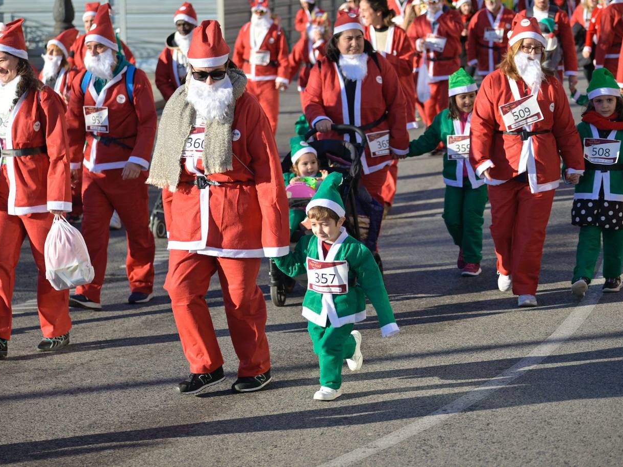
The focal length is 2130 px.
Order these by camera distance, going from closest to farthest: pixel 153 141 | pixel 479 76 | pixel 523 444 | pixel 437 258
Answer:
1. pixel 523 444
2. pixel 153 141
3. pixel 437 258
4. pixel 479 76

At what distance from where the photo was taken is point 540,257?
1625 centimetres

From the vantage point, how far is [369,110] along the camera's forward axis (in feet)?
59.5

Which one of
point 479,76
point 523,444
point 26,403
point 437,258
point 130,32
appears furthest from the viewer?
point 130,32

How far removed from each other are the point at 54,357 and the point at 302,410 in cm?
309

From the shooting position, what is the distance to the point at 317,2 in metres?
60.8

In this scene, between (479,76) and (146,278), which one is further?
(479,76)

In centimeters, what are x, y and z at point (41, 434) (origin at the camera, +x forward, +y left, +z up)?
(1189, 151, -113)

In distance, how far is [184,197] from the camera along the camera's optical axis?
12.8 m

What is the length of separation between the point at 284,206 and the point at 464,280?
6.02 m

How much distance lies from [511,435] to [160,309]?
6460 millimetres

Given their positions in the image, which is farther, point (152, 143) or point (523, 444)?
point (152, 143)

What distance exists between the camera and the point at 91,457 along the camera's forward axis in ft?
36.7

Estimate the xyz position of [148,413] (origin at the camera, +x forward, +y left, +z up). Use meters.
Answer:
(12.44, 0.95, -1.06)

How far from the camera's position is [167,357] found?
14656 millimetres

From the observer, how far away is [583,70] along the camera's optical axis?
45.6m

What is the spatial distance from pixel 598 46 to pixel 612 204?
47.7 ft

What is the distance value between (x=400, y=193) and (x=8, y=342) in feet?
36.2

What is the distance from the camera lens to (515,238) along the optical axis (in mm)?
16520

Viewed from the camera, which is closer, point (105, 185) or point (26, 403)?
point (26, 403)

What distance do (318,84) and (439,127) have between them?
115cm

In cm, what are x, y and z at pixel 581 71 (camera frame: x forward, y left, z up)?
(5002, -636, 382)

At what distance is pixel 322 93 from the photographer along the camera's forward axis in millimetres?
18312
